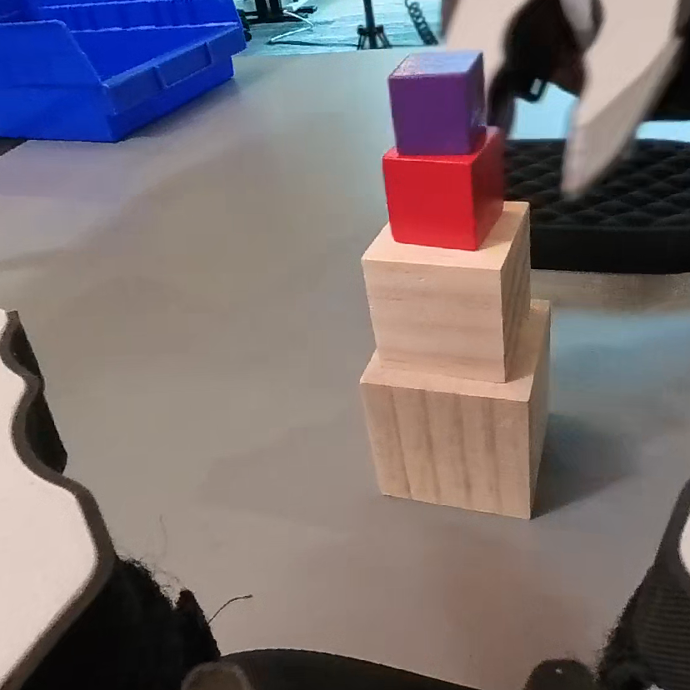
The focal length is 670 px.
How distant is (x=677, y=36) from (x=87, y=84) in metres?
0.485

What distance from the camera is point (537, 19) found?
225 millimetres

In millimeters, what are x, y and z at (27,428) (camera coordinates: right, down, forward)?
(-41, 11, 93)

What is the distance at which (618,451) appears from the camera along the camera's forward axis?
0.744 feet

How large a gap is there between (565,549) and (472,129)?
0.127 metres

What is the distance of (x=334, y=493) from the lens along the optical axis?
0.235 meters

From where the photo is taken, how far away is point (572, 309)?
0.295 metres

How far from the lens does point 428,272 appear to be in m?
0.175

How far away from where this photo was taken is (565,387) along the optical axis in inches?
10.11

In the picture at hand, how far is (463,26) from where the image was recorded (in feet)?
0.742

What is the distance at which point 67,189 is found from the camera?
515 mm

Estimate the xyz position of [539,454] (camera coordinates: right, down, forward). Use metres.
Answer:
(0.065, 0.035, 0.218)

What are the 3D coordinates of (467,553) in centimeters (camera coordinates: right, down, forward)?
(3.9, 6.3, 20.7)

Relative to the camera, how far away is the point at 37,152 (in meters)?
0.600
